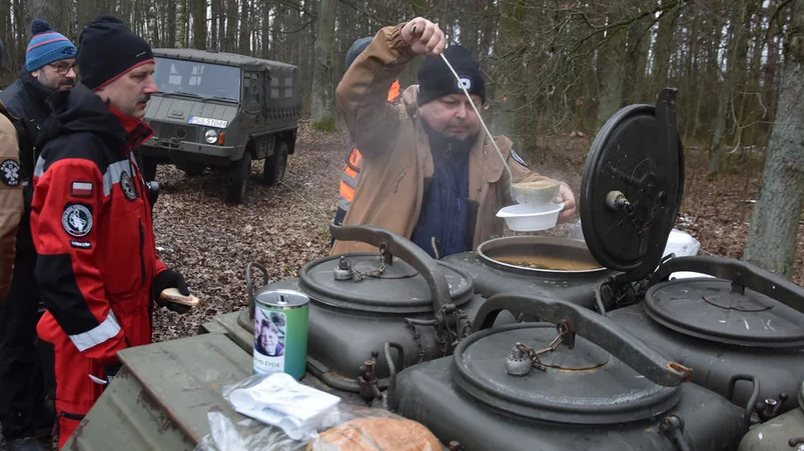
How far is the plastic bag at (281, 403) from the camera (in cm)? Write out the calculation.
Endpoints: (237, 383), (330, 424)
Real size ≈ 27.0 cm
Apparent size = √((330 - 237)² + (424 - 383)²) = 102 px
Focal length ≈ 670 px
Distance from the camera = focal length × real size / apparent size = 670 × 27.0 / 102 = 177.4 cm
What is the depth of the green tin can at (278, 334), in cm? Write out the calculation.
Endpoints: (283, 288), (278, 373)
Real size ≈ 25.0 cm
Apparent size = √((283 - 278)² + (373 - 288)²) = 85 px
Distance from the camera = focal length × real size / apparent size = 670 × 25.0 / 85 = 197.1 cm
